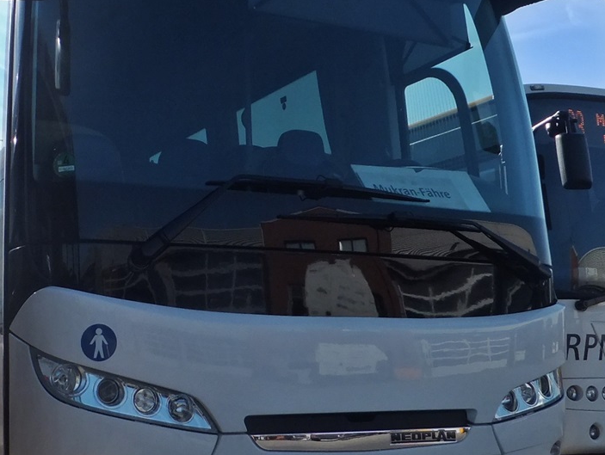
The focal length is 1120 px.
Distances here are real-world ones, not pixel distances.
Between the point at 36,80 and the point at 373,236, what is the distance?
63.4 inches

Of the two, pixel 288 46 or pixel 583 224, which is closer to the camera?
pixel 288 46

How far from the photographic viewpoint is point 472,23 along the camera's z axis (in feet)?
19.2

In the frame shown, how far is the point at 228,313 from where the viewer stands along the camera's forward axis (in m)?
4.60

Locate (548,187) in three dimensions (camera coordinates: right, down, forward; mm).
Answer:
(1933, -320, 8941)

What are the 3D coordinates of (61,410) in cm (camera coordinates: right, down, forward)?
(-94, 72, 433)

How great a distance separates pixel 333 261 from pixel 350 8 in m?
1.35

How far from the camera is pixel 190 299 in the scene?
14.9 ft

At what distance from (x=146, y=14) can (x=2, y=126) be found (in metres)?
0.81

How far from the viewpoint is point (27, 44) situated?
15.4 feet

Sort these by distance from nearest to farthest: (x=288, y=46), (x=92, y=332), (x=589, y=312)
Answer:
(x=92, y=332), (x=288, y=46), (x=589, y=312)

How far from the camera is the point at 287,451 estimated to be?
15.3 feet

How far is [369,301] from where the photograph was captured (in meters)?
4.95

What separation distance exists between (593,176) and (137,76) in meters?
5.35

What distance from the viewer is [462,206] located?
5335 millimetres

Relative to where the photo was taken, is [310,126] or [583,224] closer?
[310,126]

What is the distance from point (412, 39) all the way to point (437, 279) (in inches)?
50.1

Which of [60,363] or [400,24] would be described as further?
[400,24]

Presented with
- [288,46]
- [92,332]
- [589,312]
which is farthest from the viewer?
[589,312]

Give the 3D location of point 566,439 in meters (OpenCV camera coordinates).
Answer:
(1.95, 1.57, 8.47)

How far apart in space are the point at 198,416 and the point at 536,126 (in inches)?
196

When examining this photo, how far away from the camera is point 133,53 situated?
15.8 ft

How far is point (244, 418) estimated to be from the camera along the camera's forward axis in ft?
15.0
